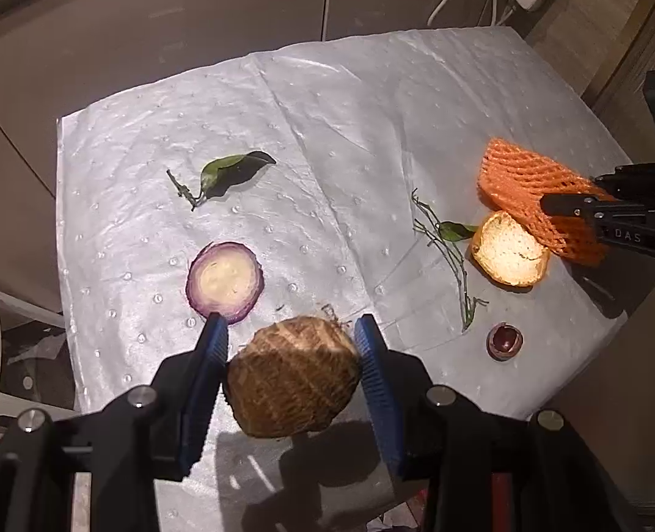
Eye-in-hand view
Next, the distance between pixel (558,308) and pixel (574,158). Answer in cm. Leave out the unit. 17.7
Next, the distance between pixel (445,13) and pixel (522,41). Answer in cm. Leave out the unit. 13.0
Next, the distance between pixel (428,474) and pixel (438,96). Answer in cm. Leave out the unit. 34.0
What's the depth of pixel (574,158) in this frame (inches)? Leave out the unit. 12.7
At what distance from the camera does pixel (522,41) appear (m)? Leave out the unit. 0.407
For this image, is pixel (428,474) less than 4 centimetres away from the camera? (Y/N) N
